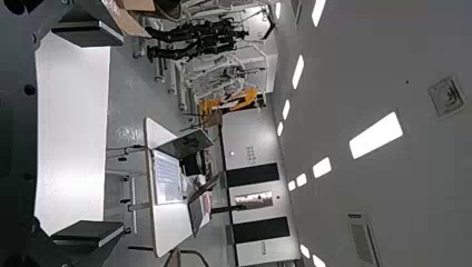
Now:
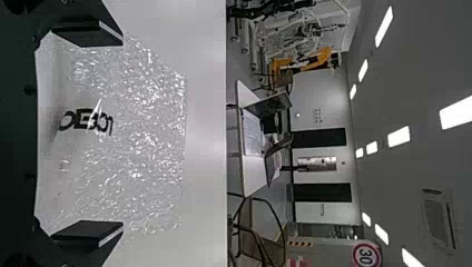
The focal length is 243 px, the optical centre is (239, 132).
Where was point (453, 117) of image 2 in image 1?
[360, 146]
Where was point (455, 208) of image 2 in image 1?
[374, 229]
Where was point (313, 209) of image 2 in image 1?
[255, 249]
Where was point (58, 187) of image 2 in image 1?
out of view
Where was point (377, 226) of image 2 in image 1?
[315, 257]
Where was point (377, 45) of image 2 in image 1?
[295, 86]
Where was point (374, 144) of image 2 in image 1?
[303, 176]
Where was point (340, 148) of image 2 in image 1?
[274, 183]
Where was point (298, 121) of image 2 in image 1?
[233, 160]
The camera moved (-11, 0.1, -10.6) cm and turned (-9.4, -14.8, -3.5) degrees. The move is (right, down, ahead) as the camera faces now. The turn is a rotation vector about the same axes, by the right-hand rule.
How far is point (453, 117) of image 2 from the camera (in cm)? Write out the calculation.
In image 1: (360, 146)
Lens distortion: small
With the camera's turn undone = (360, 146) rotated by (9.4, 14.8, 3.5) degrees = (453, 116)
Parallax in y = 116 − 117 = -1 px, too small to triangulate
Depth ≈ 288.1 cm
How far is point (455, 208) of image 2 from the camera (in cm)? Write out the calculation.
In image 1: (374, 229)
Lens distortion: small
With the camera's turn undone = (374, 229) rotated by (9.4, 14.8, 3.5) degrees = (454, 210)
Parallax in y = 210 − 208 = 2 px, too small to triangulate
Depth ≈ 296.7 cm
